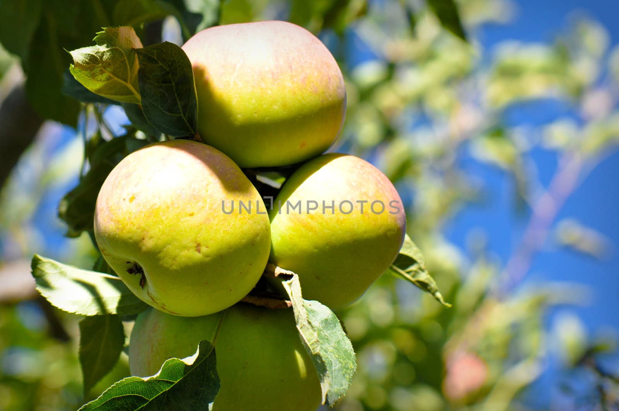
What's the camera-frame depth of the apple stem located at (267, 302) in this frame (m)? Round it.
0.36 m
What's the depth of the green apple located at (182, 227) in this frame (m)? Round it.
0.31 m
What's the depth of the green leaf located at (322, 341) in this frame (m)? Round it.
0.31 m
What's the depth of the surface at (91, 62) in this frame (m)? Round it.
0.32 m
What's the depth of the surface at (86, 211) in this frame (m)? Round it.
0.40 m
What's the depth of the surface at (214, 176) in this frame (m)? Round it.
0.32 m
